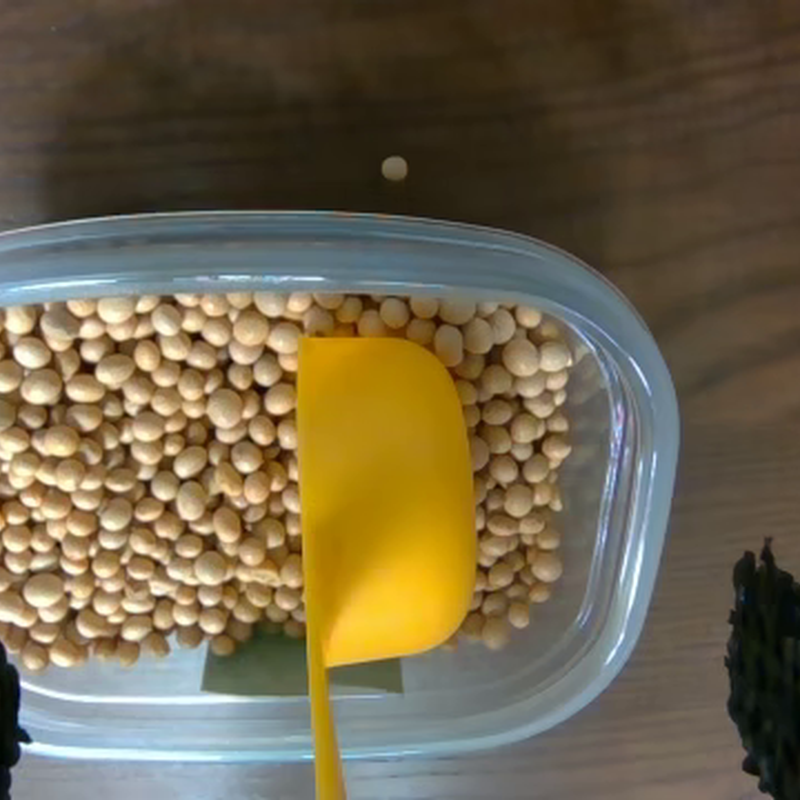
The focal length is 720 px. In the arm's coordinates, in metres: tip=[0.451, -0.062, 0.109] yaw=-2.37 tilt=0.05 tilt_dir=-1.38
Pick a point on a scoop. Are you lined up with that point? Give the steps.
Scoop: at (383, 443)
Where the gripper would land: (339, 522)
Error right in the image ≈ 0.008 m
Error up in the image ≈ 0.012 m
Image right, in the arm's axes = (cos(yaw), sin(yaw)) = (cos(-2.37), sin(-2.37)) = (-0.717, -0.697)
Image up, in the arm's axes = (-sin(yaw), cos(yaw)) = (0.697, -0.717)
Move = error right × image right + error up × image up = 0.008 × (-0.717, -0.697) + 0.012 × (0.697, -0.717) = (0.003, -0.014) m
Target = tip + move = (0.451, -0.062) + (0.003, -0.014) = (0.454, -0.076) m
Length of the move = √(0.003² + (-0.014)²) = 0.014 m
Lined up (within 0.02 m)? 0.014 < 0.02, so yes
